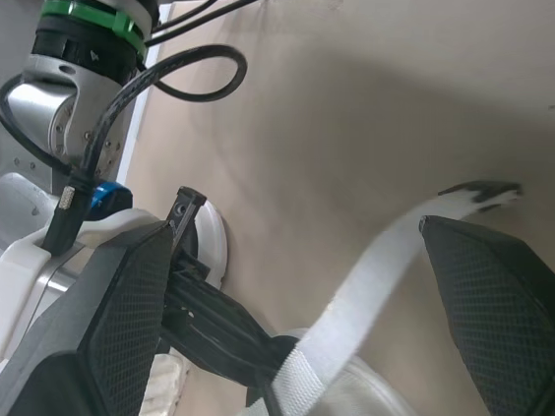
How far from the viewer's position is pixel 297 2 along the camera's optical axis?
0.284 metres

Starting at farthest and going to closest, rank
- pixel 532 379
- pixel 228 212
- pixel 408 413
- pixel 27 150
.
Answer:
pixel 228 212
pixel 27 150
pixel 408 413
pixel 532 379

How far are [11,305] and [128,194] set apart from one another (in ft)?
0.372

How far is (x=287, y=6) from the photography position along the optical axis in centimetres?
29.3

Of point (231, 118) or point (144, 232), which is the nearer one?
point (144, 232)

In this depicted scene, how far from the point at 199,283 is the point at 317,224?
0.244 feet

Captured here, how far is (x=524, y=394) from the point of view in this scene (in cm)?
6.4

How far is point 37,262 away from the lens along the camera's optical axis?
145 millimetres

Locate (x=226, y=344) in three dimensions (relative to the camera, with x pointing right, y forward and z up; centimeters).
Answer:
(-2.4, 18.3, -6.5)

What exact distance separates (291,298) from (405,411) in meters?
0.099

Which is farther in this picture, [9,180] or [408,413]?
[9,180]

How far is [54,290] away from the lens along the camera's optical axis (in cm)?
14.4

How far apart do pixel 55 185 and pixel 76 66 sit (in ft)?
0.221

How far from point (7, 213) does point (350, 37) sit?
0.223 m

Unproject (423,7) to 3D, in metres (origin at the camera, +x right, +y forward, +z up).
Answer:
(0.068, 0.182, 0.093)

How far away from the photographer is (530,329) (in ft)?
0.207

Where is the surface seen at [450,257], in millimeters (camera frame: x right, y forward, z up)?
(40, 89, -11)

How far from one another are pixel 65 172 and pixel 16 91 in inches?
2.04

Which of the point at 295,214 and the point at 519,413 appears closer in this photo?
the point at 519,413

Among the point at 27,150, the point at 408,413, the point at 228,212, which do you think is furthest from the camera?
the point at 228,212

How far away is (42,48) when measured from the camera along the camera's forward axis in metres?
0.212

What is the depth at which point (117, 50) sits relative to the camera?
0.742 feet

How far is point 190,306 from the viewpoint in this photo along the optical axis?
18.9cm
